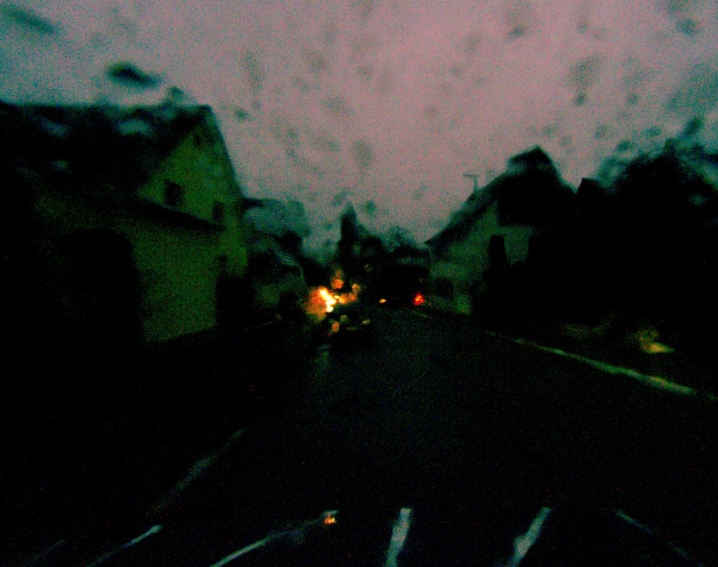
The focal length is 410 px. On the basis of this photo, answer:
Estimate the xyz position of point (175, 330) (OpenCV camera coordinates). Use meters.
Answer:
(-4.71, 1.25, 11.48)

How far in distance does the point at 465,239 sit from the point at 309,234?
1387 centimetres

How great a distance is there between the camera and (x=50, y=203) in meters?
7.27

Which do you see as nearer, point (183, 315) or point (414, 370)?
point (414, 370)

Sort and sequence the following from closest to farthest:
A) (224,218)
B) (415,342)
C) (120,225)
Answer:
(120,225) < (415,342) < (224,218)

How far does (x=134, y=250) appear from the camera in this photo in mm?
9629

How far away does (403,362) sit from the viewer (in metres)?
10.5

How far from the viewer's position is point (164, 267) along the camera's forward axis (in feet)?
35.8

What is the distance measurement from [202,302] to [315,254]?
30691 mm

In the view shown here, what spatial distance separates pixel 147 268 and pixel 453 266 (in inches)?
900

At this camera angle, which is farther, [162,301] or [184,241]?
[184,241]

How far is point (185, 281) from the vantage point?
12.1 m

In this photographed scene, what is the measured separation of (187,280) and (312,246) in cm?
3192

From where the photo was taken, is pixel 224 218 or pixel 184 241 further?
pixel 224 218

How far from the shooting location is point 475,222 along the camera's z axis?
75.1 ft

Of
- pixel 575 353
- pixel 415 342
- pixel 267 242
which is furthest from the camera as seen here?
pixel 267 242

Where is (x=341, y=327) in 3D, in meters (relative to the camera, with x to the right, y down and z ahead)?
(-0.55, 1.58, 15.08)

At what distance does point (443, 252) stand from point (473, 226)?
10.1 metres

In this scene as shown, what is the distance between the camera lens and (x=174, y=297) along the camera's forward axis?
11.4 meters

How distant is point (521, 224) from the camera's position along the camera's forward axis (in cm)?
2463

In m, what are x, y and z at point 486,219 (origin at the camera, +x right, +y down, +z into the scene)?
(7.85, -3.88, 24.76)

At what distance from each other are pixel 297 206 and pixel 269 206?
99.5 inches

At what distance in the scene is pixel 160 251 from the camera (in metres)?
10.7
